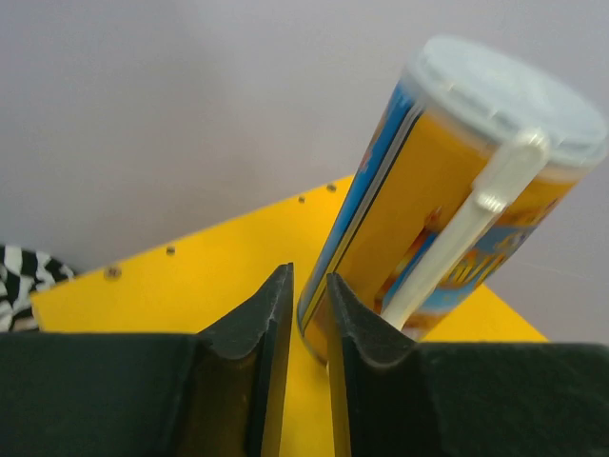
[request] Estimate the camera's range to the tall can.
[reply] Approximately 121 mm.
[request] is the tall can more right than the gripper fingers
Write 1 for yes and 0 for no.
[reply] 1
